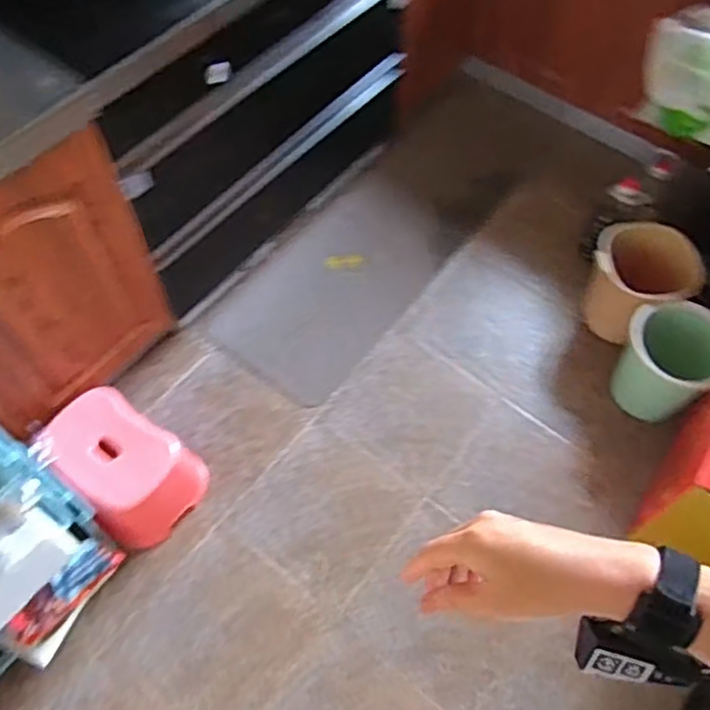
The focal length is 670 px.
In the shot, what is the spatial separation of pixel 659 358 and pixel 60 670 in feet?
4.619

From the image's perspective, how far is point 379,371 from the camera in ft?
5.556

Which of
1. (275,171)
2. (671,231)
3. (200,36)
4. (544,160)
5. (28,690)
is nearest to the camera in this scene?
(200,36)

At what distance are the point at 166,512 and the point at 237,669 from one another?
1.152 ft

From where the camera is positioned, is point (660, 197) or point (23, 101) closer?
point (23, 101)

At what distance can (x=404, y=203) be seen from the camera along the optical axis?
1.915 meters

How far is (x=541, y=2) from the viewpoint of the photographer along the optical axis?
1.808 m

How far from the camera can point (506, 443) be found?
1.615m

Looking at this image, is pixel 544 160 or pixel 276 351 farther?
pixel 544 160

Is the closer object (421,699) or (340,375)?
(421,699)

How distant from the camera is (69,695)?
1.340m

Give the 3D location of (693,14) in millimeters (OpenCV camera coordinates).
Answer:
(753, -756, 1451)

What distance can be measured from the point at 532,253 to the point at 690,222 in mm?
579

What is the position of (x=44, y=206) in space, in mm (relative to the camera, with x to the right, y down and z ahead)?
(-525, -253, 1163)

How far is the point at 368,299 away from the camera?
177.3 centimetres

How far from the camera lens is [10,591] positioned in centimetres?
115.9

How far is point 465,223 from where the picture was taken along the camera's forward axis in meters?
1.999

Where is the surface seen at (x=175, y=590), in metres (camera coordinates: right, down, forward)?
(-0.370, 0.487, 1.415)

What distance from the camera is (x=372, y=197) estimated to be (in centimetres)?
186.4

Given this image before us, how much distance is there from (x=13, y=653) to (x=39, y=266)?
2.329ft

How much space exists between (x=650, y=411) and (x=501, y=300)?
1.569 feet

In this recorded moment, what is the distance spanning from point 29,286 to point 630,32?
63.07 inches

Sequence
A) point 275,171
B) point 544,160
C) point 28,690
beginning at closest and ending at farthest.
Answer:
point 28,690 < point 275,171 < point 544,160
